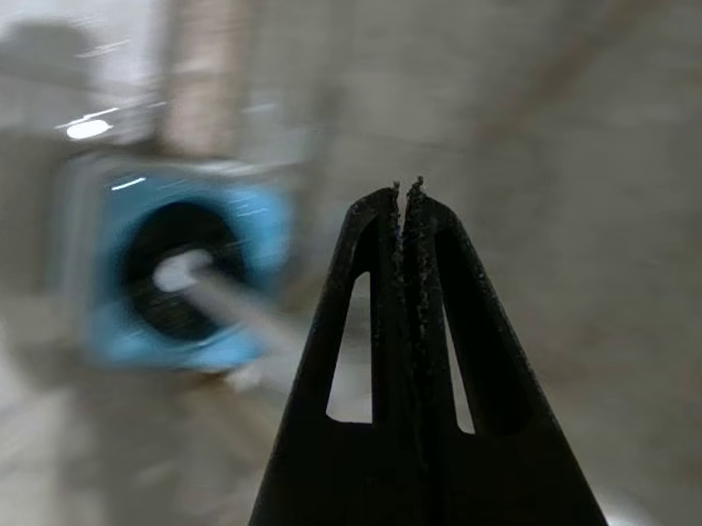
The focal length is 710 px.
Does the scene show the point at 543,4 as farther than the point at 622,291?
No

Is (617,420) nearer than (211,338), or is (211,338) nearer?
(211,338)

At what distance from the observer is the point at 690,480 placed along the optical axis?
983 mm

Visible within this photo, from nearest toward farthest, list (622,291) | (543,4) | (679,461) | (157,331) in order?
1. (157,331)
2. (543,4)
3. (622,291)
4. (679,461)

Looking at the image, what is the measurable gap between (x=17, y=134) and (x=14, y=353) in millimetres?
157

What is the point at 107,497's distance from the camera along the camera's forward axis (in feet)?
1.85

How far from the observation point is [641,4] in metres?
0.75

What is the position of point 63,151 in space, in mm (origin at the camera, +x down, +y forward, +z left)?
(-80, 493, 205)

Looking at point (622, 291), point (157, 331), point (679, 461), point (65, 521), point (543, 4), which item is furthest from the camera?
point (679, 461)

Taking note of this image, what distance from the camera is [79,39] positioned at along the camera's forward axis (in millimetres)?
484

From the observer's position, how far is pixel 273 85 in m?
0.52

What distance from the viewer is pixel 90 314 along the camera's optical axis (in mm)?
356

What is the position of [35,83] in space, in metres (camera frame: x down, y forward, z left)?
(-0.125, 0.475, 0.218)

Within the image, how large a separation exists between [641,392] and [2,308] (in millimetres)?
731

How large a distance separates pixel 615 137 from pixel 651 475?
0.46 meters

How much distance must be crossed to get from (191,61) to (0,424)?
0.30 metres

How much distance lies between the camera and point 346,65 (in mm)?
558

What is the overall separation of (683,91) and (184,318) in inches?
26.79

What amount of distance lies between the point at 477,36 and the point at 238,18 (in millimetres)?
242

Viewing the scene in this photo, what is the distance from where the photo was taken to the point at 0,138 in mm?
470

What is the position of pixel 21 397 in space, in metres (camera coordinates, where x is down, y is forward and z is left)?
(0.099, 0.512, 0.243)

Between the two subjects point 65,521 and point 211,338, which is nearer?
point 211,338

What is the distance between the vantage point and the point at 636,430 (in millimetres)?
895
